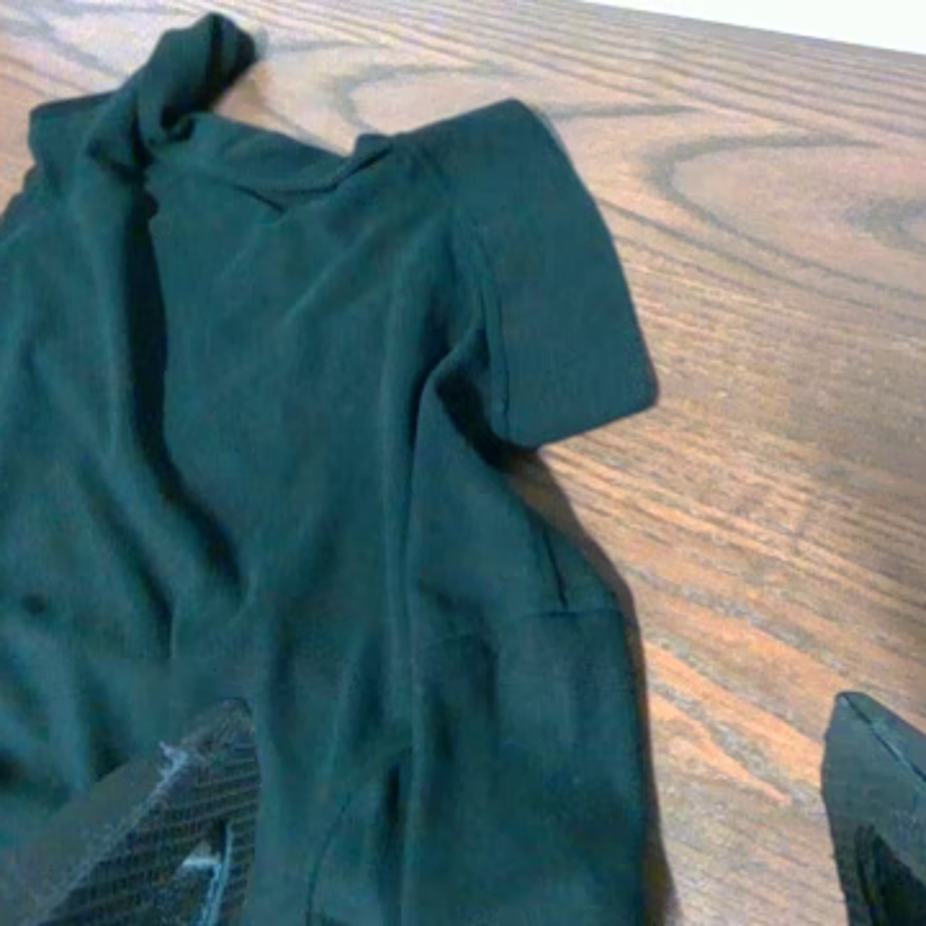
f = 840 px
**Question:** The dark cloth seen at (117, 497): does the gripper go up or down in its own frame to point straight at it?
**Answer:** down

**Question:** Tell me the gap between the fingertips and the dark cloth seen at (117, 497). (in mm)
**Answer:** ~357 millimeters

